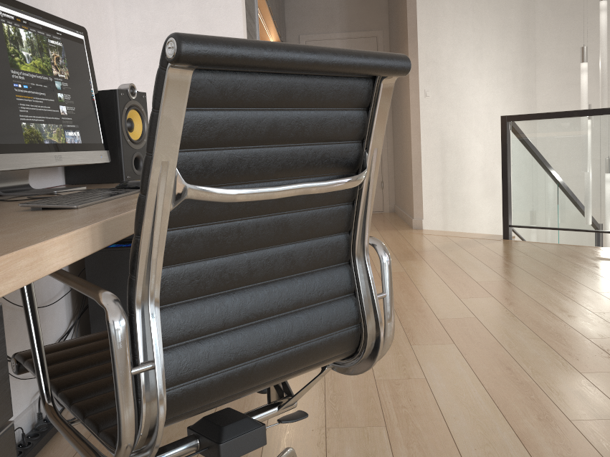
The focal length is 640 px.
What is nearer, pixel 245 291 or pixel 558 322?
pixel 245 291

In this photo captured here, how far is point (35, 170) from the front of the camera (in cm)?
205

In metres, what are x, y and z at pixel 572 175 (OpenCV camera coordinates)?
(2.00, -0.39, 4.78)

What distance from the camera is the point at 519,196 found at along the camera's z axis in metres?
5.11

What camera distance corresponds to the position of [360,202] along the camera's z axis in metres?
1.15

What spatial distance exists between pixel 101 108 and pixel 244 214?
1.43 m

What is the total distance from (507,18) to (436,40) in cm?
137

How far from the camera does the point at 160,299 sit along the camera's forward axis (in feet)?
3.00

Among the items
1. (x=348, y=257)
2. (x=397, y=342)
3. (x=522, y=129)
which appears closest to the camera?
(x=348, y=257)

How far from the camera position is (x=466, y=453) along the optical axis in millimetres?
1741

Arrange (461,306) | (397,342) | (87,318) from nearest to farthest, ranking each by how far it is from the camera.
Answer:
(87,318)
(397,342)
(461,306)

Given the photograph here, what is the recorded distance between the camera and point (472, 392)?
7.03 feet

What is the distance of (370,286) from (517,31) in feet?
21.9

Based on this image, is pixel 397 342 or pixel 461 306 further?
pixel 461 306

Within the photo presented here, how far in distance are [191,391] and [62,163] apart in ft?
3.73

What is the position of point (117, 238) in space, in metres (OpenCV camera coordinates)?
(-0.30, 0.02, 1.02)

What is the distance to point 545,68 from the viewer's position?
290 inches

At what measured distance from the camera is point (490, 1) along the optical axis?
6.62 m

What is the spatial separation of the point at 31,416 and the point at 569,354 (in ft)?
6.29

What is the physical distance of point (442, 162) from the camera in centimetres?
618

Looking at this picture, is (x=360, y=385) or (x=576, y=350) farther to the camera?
(x=576, y=350)

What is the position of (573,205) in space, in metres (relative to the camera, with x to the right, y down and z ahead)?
(2.01, -0.18, 4.80)

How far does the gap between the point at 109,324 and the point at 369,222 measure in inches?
21.0
